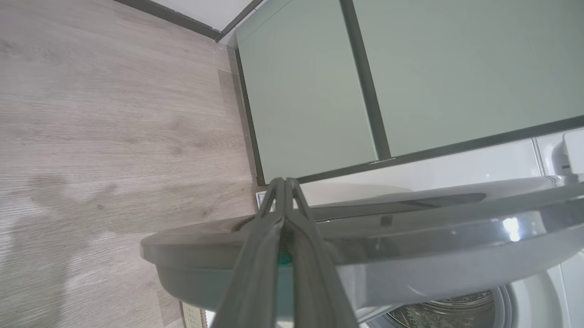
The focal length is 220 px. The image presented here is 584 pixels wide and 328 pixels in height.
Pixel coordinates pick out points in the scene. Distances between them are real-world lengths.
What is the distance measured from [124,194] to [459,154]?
0.722m

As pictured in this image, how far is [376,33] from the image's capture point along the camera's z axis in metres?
0.492

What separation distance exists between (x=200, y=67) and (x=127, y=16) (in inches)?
9.19

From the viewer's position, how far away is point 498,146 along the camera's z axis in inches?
14.66

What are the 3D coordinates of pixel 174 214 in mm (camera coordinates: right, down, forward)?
(-316, 159, 606)

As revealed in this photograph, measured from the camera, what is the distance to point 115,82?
0.554m

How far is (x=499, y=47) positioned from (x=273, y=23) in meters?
0.556

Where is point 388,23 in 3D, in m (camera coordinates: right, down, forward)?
(0.209, -0.286, 0.474)

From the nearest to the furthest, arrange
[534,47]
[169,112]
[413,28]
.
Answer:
[534,47]
[413,28]
[169,112]

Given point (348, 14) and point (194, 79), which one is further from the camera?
point (194, 79)

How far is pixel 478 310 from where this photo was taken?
0.392 meters

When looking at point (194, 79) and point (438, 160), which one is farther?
point (194, 79)

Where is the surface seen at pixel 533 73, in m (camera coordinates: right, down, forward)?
(0.391, -0.135, 0.340)

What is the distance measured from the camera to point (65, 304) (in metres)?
0.400

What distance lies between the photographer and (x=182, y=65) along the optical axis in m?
0.716

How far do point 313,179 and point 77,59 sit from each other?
2.076 feet

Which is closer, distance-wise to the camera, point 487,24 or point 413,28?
point 487,24

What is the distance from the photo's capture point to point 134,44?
606mm

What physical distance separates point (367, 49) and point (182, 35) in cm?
60.1

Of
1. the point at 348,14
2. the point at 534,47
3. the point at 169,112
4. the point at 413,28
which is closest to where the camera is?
the point at 534,47

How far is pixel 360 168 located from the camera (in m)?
0.524

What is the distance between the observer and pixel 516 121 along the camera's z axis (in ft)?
1.168

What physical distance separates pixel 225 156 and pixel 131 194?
0.307m
